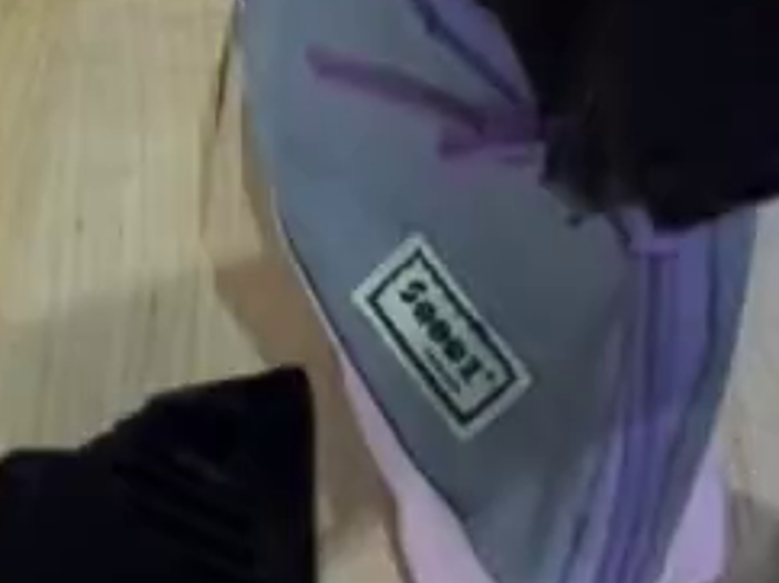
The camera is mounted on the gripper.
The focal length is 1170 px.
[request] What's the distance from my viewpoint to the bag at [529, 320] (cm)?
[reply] 22.3 centimeters
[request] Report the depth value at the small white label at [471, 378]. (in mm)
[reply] 235 millimeters
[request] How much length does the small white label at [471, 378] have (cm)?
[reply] 4.0 centimeters
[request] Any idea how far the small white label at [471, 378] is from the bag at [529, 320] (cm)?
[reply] 1.9 centimeters
